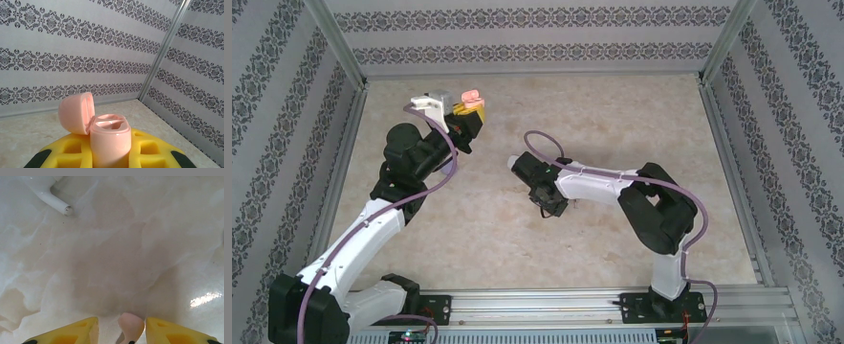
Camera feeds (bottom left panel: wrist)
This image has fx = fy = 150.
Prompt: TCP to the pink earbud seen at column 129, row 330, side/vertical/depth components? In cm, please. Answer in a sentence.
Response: Go 0.4 centimeters right, 0.2 centimeters down and 0.3 centimeters back.

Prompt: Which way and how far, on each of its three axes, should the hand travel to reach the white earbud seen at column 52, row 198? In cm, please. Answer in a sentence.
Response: The move is 3.9 centimeters left, 7.1 centimeters up and 2.4 centimeters forward.

